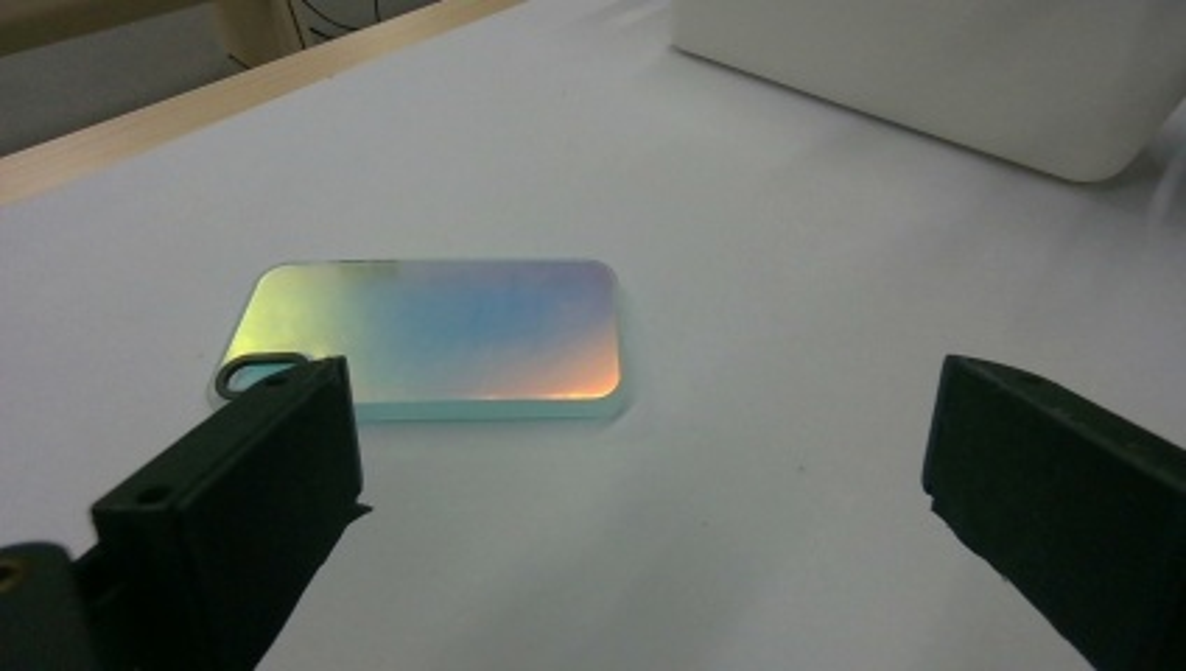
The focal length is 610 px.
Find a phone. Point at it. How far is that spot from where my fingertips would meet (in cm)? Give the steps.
Where the fingertips would meet: at (644, 376), depth ≈ 11.4 cm
Phone: at (471, 339), depth ≈ 23.6 cm
Forward = object depth − fingertip depth = 23.6 − 11.4 = 12.2 cm
Right of the fingertips ≈ -5.7 cm
Down from the fingertips ≈ -0.6 cm
Distance = √(forward² + right² + down²) = √(12.2² + (-5.7)² + (-0.6)²) = 13.5 cm
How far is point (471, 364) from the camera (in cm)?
22.8
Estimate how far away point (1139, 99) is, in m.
0.267
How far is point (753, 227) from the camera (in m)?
0.286
